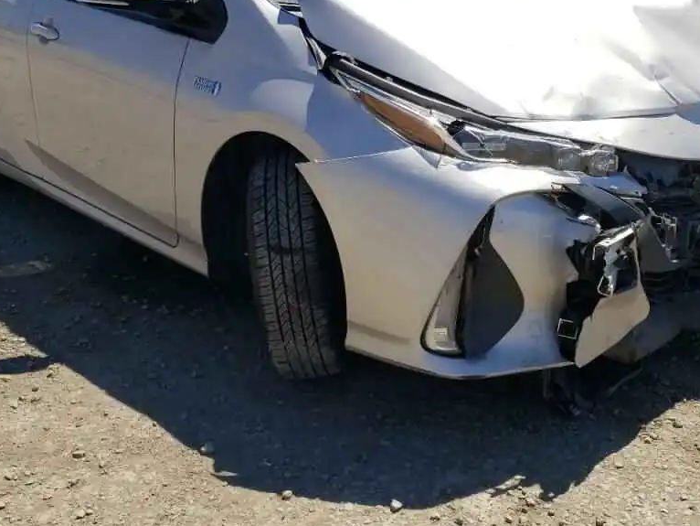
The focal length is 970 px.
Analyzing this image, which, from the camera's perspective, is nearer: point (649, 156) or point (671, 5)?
point (649, 156)

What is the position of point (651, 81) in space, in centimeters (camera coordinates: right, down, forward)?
(94, -57, 300)

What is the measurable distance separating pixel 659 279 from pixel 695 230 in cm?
18

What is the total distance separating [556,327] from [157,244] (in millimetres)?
1580

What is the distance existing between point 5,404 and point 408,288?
1378 millimetres

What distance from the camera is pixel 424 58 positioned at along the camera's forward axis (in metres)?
2.76

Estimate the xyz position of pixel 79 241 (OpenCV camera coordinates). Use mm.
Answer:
(-1248, -99, 4535)

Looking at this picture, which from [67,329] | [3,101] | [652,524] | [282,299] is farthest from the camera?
[3,101]

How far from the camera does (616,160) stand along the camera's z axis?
2716 mm

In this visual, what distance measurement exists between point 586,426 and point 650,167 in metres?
0.78

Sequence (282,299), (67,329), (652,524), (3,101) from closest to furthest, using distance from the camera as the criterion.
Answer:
(652,524) → (282,299) → (67,329) → (3,101)

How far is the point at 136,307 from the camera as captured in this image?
381 cm

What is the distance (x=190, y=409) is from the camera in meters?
3.06

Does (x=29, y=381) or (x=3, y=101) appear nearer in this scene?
(x=29, y=381)

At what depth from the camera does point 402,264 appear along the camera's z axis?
260 centimetres

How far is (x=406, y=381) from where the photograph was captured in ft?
10.4

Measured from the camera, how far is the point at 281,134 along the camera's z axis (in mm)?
2838

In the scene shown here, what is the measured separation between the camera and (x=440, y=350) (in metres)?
2.66

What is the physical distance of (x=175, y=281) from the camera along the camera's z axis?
13.3 ft

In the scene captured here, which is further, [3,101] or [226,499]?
[3,101]

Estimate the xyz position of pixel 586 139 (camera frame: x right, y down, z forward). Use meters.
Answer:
(0.67, -0.35, 2.71)

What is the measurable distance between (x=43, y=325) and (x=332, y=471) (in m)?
1.49

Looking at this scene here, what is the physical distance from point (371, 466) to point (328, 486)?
0.48 ft
